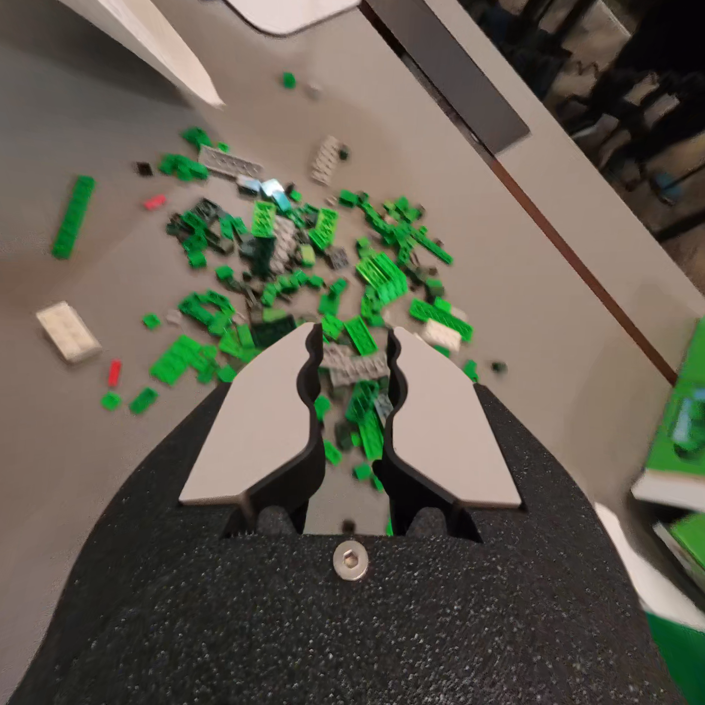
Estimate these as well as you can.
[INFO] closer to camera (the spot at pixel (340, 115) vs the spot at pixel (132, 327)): The spot at pixel (132, 327)
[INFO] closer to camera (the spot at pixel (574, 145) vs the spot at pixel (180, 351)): The spot at pixel (180, 351)
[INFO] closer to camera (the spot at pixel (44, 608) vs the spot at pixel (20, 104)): The spot at pixel (44, 608)
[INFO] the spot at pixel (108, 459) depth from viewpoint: 18.1 cm
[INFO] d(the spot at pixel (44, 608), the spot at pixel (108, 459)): 7.4 cm
